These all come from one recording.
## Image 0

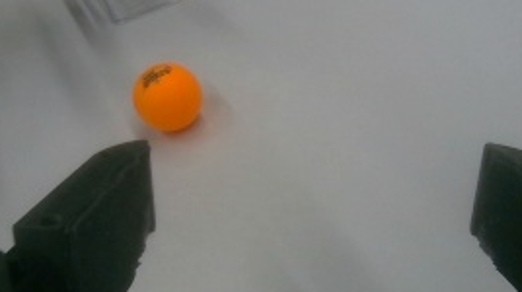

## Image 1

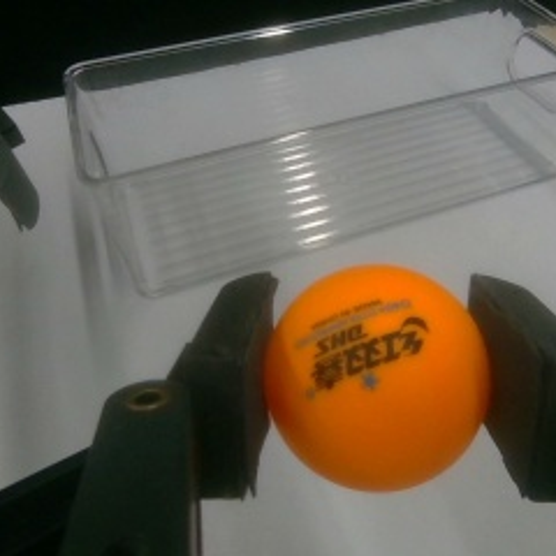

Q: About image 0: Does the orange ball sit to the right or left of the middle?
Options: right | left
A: left
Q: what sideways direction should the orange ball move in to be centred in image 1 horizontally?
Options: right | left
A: left
